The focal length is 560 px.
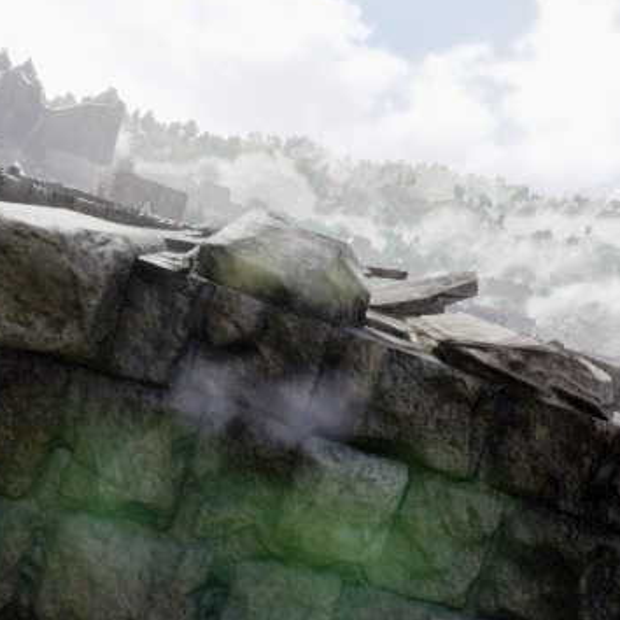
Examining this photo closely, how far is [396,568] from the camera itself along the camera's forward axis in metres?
1.78

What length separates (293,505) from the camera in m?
1.66

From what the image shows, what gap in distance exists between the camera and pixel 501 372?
5.74 feet

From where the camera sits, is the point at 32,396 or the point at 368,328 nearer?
the point at 32,396

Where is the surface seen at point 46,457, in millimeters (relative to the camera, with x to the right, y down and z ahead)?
(-773, 436, 1593)

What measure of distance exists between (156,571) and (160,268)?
3.05ft

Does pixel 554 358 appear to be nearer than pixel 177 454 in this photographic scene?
No

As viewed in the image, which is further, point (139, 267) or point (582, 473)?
point (582, 473)

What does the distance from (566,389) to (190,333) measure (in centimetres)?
119

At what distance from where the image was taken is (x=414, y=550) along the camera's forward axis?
70.2 inches

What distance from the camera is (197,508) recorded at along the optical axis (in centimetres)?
167

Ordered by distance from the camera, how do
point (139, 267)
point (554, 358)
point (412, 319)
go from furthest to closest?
1. point (412, 319)
2. point (554, 358)
3. point (139, 267)

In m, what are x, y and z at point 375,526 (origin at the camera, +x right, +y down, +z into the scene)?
(0.20, 0.67, 1.72)

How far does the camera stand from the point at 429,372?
1.72 m

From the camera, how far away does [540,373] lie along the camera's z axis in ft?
5.83

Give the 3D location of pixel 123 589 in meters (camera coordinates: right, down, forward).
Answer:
(-0.58, 0.86, 1.67)

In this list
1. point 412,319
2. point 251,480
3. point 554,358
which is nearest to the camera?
point 251,480

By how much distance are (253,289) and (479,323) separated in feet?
2.71

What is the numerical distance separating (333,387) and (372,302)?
17.2 ft

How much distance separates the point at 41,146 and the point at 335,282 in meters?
85.5

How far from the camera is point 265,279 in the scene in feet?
5.44

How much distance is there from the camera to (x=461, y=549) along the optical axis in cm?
181

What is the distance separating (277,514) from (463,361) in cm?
74
